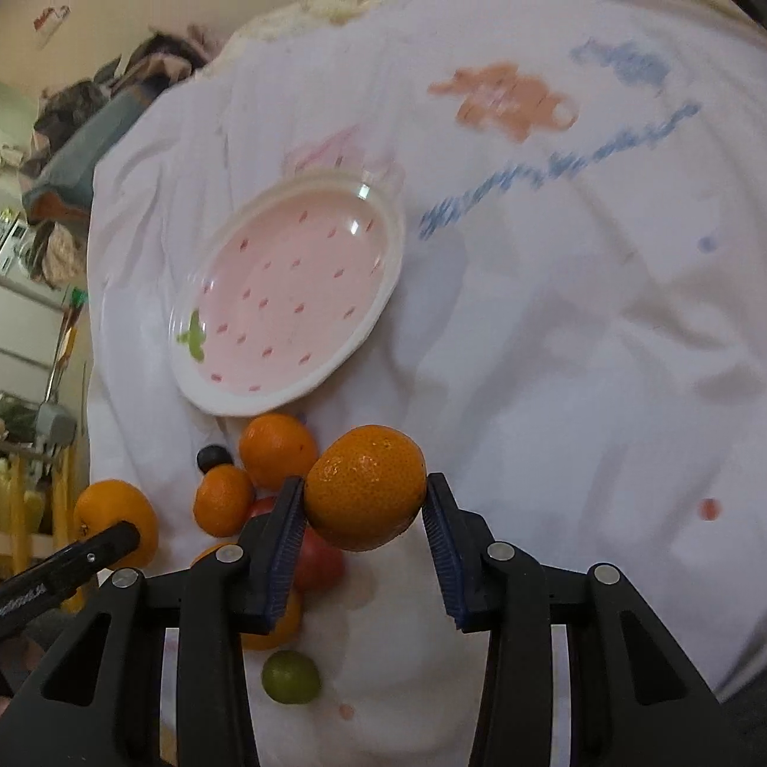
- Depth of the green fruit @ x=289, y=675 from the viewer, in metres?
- Roughly 0.139 metres.
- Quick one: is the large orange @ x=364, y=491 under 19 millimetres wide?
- No
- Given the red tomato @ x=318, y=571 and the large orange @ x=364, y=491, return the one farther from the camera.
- Probably the red tomato.
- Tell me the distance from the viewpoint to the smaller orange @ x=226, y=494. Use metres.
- It's about 0.188 metres away.
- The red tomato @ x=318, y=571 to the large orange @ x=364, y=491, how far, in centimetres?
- Straight line: 8.6 centimetres.
